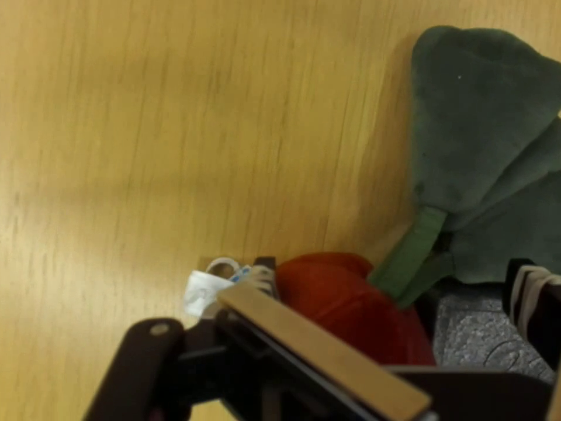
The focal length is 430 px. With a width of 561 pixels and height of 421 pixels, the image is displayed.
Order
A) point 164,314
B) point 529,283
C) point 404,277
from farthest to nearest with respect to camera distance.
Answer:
1. point 164,314
2. point 404,277
3. point 529,283

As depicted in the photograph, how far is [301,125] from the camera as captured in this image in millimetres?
193

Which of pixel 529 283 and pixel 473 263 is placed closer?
pixel 529 283

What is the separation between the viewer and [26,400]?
204 mm

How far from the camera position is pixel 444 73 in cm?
18.4

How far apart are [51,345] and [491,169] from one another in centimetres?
21.2

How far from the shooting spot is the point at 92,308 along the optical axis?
0.657 feet

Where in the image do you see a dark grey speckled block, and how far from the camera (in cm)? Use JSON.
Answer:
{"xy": [481, 333], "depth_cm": 19.8}

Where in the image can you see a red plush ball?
[343,300]

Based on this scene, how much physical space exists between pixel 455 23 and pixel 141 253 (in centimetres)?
17.6

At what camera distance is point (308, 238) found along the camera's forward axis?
19.8 centimetres

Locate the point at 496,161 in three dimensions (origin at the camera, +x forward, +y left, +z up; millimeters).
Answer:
(181, -94, 22)

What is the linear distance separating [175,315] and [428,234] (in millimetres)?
121

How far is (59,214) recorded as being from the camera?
0.643 ft

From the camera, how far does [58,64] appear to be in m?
0.189

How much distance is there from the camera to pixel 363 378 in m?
0.080

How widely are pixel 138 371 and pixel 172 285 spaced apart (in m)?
0.112

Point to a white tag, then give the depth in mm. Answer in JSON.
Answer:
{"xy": [204, 293], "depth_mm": 197}

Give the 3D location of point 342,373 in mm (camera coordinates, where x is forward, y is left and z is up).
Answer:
(82, -12, -31)

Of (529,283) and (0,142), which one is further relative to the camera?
(0,142)
